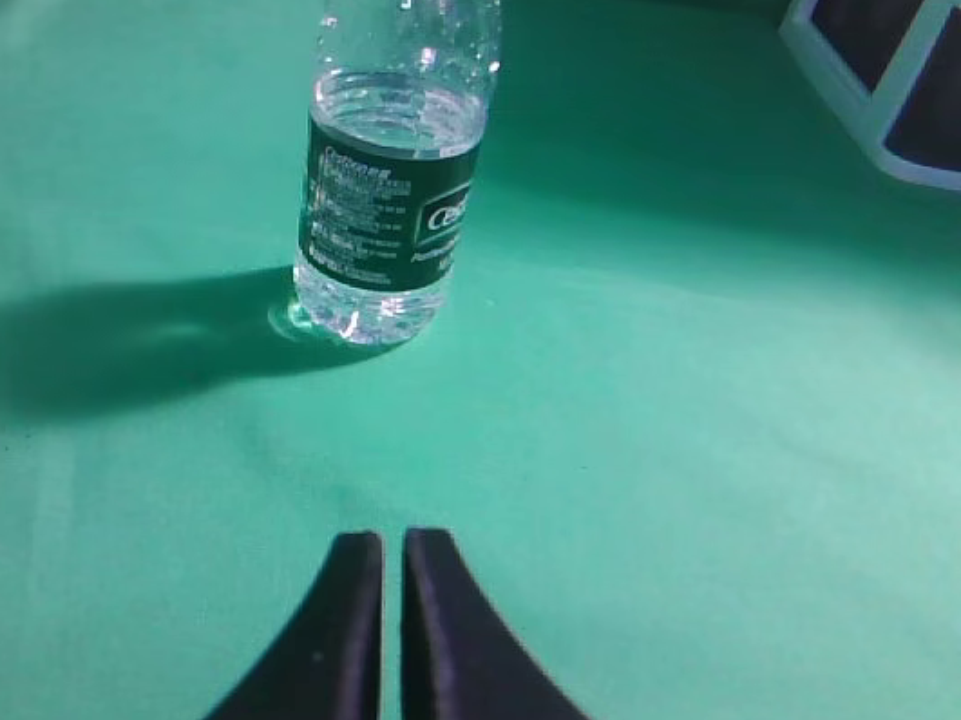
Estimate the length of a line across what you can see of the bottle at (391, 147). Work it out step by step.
Physical span ~ 5.5 cm
Edges: (309, 137), (474, 158)
Apparent span = sqrt((474 - 309)**2 + (158 - 137)**2) = 166 px
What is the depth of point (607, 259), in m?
0.407
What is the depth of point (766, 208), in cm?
46.4
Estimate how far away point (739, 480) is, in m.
0.312
